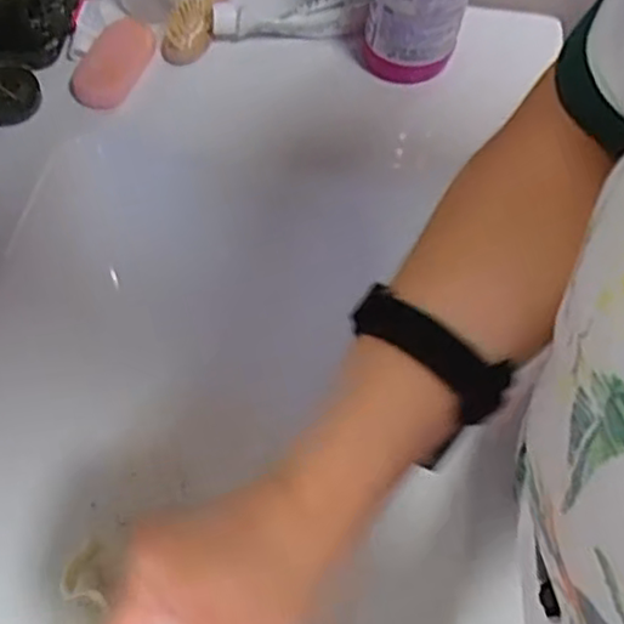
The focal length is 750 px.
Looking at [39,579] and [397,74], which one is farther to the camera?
[397,74]

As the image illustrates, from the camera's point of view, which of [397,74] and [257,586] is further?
[397,74]

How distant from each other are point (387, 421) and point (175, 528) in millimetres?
103

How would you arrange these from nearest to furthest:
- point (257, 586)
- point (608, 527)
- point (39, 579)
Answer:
point (608, 527) → point (257, 586) → point (39, 579)

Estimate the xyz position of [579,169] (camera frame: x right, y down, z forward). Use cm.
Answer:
(11.3, -6.2, 34.7)

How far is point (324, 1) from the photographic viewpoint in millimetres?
631

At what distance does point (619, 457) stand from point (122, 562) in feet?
1.410

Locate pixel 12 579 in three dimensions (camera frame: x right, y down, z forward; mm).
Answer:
(-221, 197, 529)

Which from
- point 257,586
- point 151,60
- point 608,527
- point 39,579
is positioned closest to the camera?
point 608,527

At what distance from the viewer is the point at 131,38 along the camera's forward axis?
2.034 feet

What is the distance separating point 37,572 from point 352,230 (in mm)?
362

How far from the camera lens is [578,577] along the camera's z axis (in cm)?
25.3

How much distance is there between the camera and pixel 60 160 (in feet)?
1.906

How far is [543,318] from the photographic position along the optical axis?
1.152ft

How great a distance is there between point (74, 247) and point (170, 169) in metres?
0.103

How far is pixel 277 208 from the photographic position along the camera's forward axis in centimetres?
61.8

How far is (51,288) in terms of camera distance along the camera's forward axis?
55.6 cm

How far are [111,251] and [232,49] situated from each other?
0.208 metres

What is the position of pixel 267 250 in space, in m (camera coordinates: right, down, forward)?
(-0.039, -0.050, 0.612)

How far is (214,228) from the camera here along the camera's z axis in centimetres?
60.8

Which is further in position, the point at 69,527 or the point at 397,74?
the point at 397,74

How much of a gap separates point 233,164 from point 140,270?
0.119 meters

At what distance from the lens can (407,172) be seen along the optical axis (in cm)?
63.1
